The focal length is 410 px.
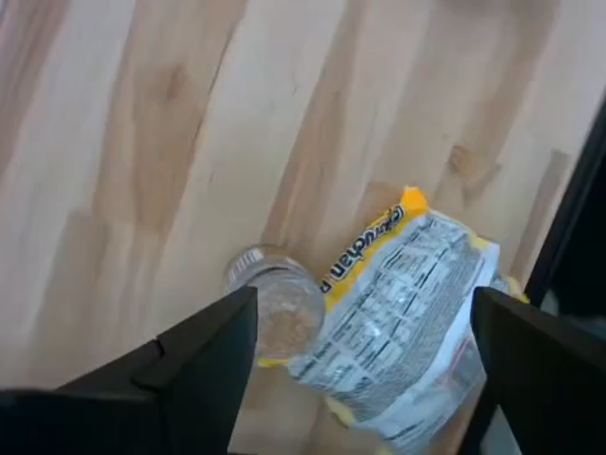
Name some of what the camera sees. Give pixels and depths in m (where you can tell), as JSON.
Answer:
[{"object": "packet", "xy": [410, 330], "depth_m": 0.201}, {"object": "small clear jar", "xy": [272, 297]}]

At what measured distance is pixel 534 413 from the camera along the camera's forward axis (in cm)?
7.7

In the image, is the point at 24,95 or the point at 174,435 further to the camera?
the point at 24,95

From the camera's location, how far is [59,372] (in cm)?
20.5

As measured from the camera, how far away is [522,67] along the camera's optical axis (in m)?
0.238

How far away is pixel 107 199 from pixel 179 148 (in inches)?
1.58

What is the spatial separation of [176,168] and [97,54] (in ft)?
0.187

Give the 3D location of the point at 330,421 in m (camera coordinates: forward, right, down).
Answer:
(0.251, 0.017, 0.120)

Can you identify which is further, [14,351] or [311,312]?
[14,351]

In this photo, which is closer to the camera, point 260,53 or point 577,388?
point 577,388

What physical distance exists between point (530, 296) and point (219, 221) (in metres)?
0.219

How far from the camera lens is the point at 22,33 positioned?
175 millimetres

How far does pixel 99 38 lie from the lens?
0.182m

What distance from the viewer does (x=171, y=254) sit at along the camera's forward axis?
0.207m

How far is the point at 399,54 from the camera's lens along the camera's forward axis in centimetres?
21.7

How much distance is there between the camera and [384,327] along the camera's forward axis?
0.202 m

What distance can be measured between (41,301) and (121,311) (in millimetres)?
34

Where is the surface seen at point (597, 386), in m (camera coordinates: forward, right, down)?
(0.060, 0.046, 0.025)
